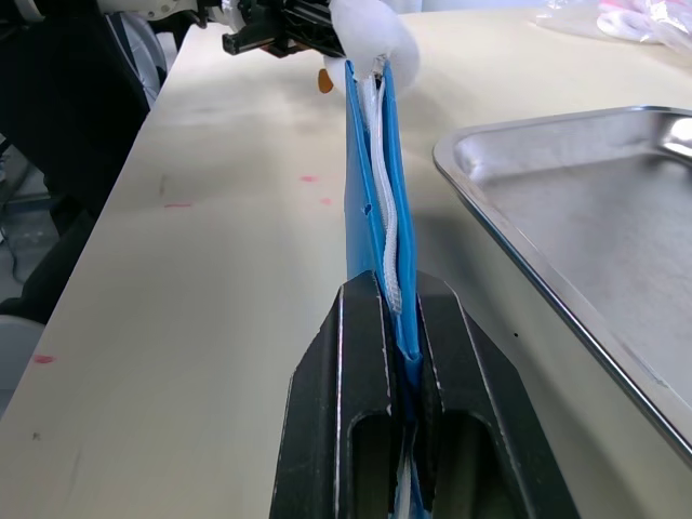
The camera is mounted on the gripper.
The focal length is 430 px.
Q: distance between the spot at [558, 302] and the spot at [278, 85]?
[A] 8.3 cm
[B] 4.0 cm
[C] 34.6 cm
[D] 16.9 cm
C
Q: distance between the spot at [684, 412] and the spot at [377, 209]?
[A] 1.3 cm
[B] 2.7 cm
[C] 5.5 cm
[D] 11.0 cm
D
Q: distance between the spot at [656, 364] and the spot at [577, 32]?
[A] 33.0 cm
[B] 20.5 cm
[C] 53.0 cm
C
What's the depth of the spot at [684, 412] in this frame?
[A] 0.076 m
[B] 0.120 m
B
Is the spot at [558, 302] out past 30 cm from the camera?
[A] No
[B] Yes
A
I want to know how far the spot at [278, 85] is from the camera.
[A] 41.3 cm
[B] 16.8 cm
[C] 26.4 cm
A
